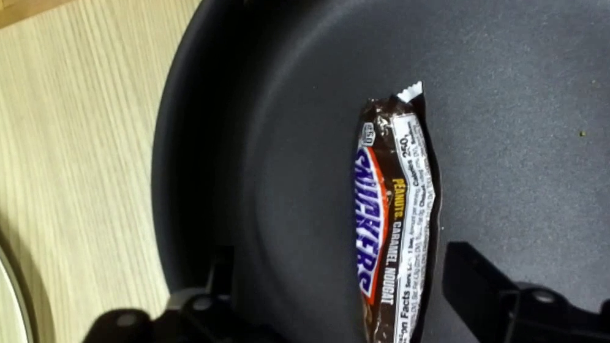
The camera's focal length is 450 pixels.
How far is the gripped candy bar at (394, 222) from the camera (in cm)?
20.0
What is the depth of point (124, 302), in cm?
26.9
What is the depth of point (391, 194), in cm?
20.1
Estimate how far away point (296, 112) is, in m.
0.24
